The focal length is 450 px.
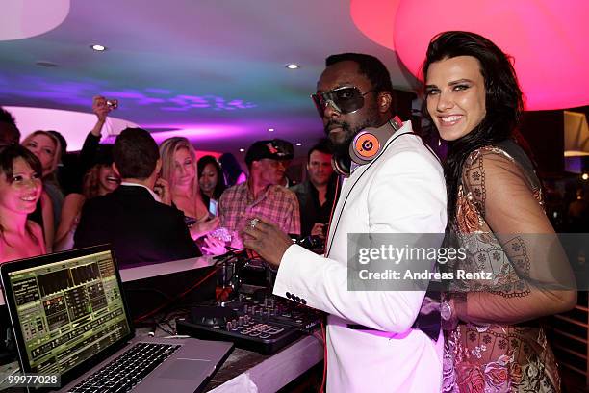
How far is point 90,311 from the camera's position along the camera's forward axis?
4.21 feet

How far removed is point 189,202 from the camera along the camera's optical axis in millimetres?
3998

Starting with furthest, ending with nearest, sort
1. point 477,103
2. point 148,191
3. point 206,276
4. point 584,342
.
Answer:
point 584,342 → point 148,191 → point 206,276 → point 477,103

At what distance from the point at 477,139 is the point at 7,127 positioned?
3.60m

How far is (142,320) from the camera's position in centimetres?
170

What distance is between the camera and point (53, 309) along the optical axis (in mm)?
1145

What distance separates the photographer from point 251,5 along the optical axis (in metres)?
3.91

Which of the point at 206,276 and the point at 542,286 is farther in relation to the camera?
the point at 206,276

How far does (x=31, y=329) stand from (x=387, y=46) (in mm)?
4586

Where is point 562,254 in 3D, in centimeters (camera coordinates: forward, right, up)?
(123, 73, -16)

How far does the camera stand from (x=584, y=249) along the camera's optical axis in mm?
4258

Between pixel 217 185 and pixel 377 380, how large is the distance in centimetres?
486

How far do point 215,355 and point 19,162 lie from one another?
6.56 feet

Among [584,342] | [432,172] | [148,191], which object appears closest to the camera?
[432,172]

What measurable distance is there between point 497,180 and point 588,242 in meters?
3.87

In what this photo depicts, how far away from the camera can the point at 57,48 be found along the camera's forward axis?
5234mm

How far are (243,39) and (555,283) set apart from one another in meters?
4.31

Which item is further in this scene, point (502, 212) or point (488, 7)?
point (488, 7)

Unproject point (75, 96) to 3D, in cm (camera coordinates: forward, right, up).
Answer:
(771, -374, 170)

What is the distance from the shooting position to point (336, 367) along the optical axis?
1.41 metres

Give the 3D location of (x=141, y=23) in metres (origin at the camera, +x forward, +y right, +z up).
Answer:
(4.41, -1.49, 1.69)

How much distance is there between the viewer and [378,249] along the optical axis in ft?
3.61
